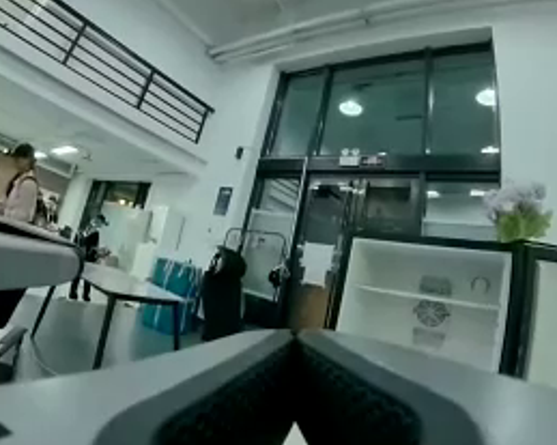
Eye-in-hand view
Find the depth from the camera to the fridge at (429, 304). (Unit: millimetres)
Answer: Close to 862 mm.
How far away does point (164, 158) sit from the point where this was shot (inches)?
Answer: 196.6 in or so.
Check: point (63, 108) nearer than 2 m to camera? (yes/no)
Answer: no
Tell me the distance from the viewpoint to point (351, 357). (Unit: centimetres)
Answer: It's about 9.2 cm away.
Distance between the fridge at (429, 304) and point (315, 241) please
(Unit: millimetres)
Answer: It comes to 3491 mm.
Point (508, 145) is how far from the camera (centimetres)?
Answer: Approximately 291.4 cm.
